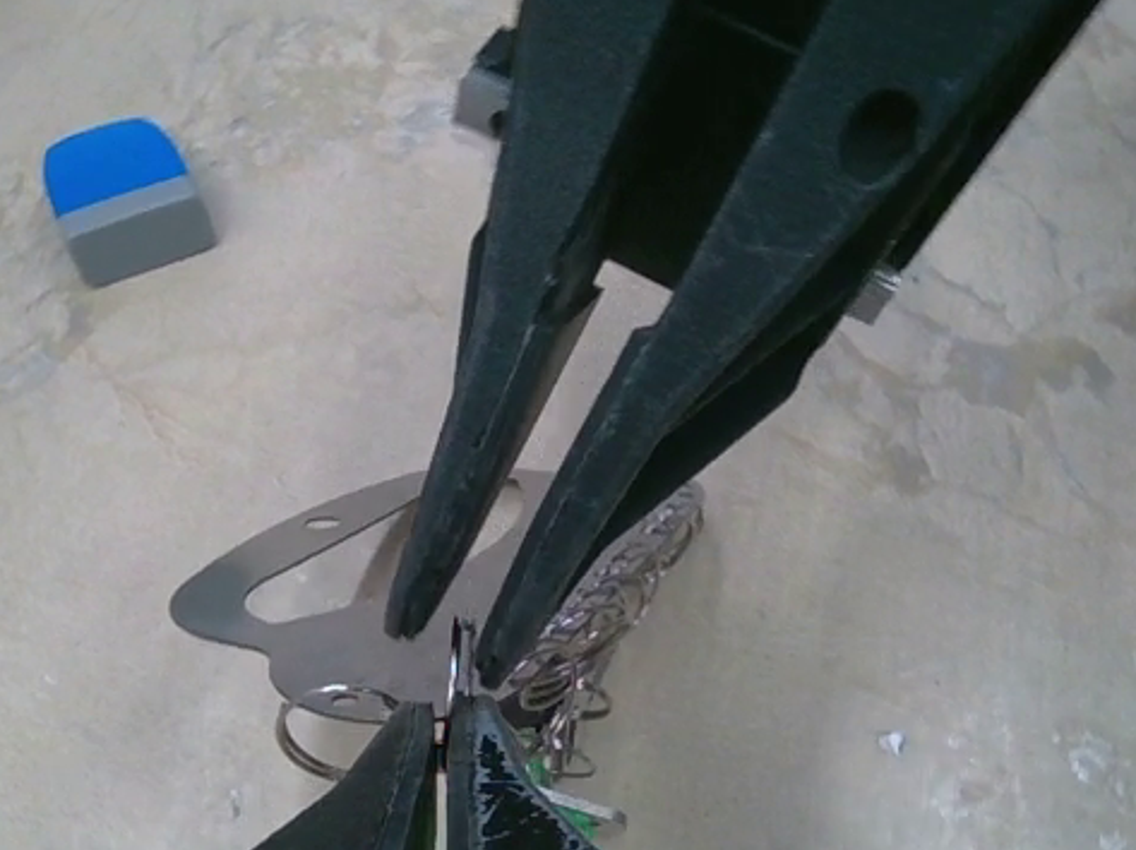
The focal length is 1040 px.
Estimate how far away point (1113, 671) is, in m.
0.248
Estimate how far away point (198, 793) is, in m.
0.236
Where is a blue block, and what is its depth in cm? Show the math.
Pixel: (116, 178)
Edges: (57, 221), (186, 175)
Apparent size = √((186 - 57)² + (221 - 175)²) = 137 px
Real size ≈ 4.1 cm
Depth = focal length · real size / apparent size = 1040 · 4.1 / 137 = 31.1 cm
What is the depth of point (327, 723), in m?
0.244
